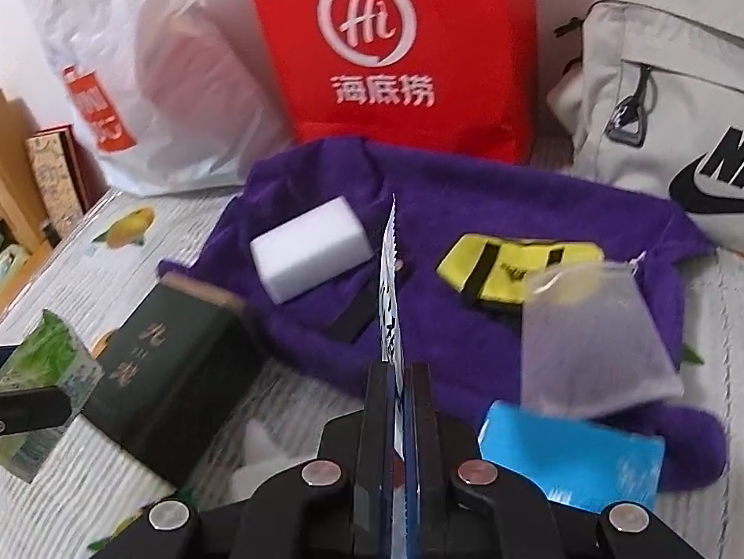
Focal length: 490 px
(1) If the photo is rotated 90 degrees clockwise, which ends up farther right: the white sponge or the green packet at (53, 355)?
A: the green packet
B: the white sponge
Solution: B: the white sponge
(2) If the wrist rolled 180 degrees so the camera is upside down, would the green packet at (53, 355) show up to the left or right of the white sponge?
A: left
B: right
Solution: B: right
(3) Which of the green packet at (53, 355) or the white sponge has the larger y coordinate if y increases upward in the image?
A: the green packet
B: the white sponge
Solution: B: the white sponge
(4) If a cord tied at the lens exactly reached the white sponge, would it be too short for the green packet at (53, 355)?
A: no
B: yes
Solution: A: no
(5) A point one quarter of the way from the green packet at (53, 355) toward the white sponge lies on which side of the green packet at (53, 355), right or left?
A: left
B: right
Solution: B: right
